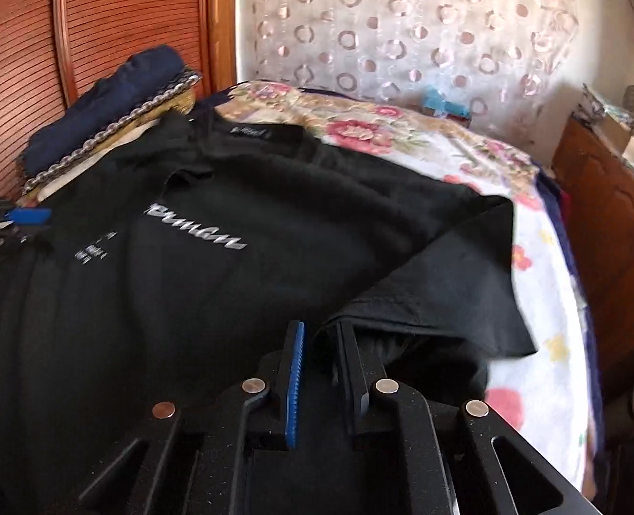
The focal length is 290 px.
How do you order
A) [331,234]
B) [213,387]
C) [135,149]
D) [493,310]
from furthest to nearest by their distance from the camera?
[135,149] → [331,234] → [493,310] → [213,387]

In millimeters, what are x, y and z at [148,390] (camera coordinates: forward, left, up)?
(119, 84, -66)

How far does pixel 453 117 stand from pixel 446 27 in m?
0.594

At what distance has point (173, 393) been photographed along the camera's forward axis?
0.121 m

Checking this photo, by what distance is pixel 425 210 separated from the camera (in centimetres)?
22.4

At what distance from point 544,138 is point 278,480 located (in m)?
2.143

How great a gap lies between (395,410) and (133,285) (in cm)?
16.9

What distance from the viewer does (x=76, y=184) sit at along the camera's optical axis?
23.6 centimetres

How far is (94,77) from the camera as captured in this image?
61.7 centimetres

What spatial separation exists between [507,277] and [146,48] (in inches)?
48.45

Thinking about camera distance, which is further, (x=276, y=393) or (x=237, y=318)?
(x=237, y=318)

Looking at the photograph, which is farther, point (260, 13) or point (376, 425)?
point (260, 13)

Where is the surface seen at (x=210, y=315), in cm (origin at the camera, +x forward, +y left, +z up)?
(15.7, 6.0, -3.2)

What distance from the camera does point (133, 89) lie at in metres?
0.296

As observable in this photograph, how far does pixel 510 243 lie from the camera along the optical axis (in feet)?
0.607

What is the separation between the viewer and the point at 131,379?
0.121m

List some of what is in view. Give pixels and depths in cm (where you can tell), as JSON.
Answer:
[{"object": "wooden headboard", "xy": [3, 76]}, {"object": "wooden cabinet", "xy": [630, 257]}, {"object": "floral bedspread", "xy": [545, 276], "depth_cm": 19.6}]

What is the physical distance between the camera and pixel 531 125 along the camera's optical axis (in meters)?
1.371
